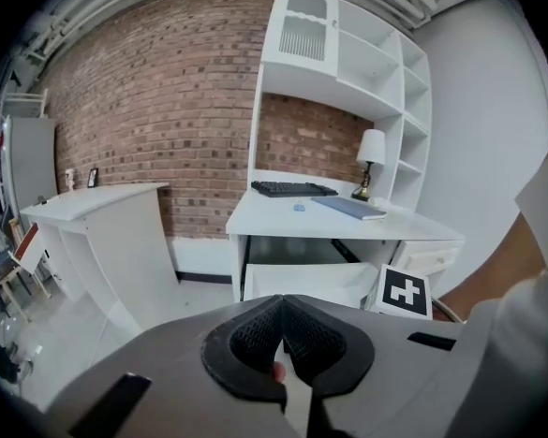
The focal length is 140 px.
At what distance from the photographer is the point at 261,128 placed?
28.75 inches

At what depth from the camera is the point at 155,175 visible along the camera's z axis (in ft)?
2.45

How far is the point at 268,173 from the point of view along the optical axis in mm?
749

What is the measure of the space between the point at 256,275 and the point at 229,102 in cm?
88.7

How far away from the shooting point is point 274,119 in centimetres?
71.6

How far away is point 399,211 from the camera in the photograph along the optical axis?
594 millimetres

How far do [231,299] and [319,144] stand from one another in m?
1.20

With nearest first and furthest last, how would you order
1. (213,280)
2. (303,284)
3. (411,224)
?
(303,284)
(411,224)
(213,280)

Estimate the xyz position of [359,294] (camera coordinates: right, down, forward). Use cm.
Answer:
(23.6, 20.9, 32.6)

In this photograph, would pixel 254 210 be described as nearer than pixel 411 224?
Yes

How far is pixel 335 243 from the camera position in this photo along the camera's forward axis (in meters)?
0.58

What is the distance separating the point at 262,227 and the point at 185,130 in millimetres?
860

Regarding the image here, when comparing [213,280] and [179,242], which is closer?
[179,242]

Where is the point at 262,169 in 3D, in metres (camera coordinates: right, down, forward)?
(-0.067, -0.291, 0.815)

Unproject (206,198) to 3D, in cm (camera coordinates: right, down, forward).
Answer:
(-42.0, -12.8, 83.9)

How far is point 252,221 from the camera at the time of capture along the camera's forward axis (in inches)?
9.44

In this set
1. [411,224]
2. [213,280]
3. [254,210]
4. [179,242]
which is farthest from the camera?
[213,280]

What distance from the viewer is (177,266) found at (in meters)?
0.96

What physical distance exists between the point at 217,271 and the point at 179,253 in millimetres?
321

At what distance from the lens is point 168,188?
0.79 metres

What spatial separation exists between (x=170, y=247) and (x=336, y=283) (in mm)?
1088

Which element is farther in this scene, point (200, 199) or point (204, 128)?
point (200, 199)

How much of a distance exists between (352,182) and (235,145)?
0.79 meters
